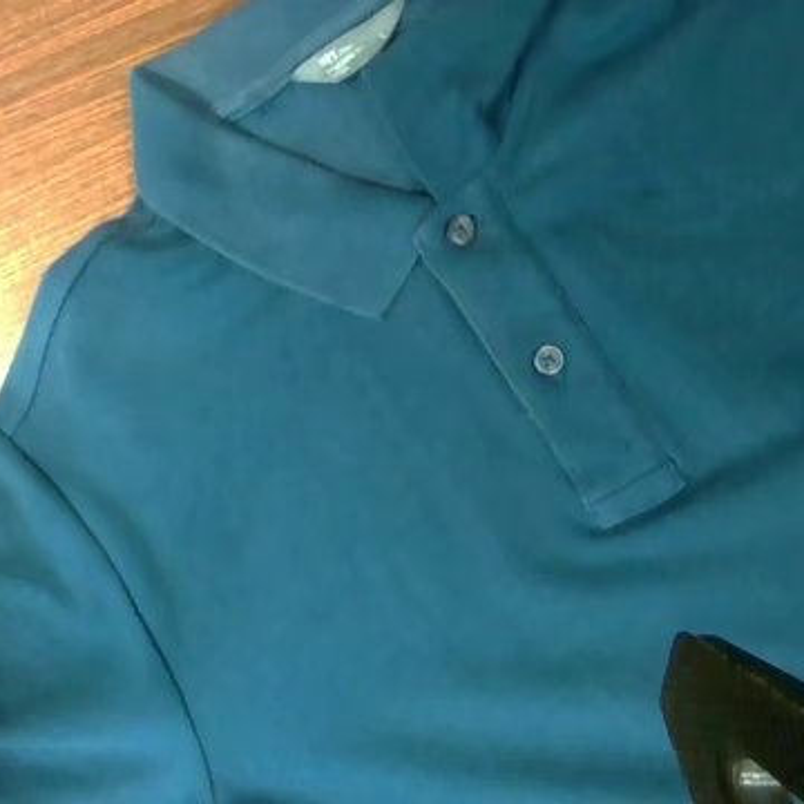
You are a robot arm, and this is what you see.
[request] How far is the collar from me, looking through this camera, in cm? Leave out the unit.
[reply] 29.2
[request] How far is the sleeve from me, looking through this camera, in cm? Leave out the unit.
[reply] 32.7
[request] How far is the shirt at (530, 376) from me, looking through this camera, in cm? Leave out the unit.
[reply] 28.0
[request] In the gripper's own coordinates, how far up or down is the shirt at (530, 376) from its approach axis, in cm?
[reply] down by 3.7
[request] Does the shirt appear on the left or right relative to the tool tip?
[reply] right
